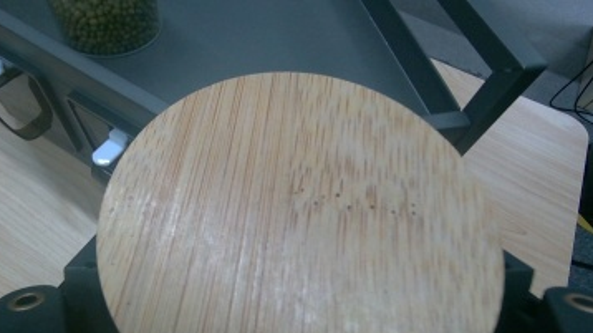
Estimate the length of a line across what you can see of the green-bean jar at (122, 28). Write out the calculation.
True size ≈ 5.0 cm
Edges: (62, 28), (158, 28)
Size in the image = 158 − 62 = 96 px
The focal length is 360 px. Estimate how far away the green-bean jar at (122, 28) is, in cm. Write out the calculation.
Distance = focal length × true size ÷ size in the image = 360 × 5.0 ÷ 96 = 18.8 cm
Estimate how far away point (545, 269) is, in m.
0.266
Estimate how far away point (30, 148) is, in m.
0.296
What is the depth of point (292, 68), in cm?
20.2
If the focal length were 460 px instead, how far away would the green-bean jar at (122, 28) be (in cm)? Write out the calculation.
Distance = focal length × true size ÷ size in the image = 460 × 5.0 ÷ 96 = 24.0 cm
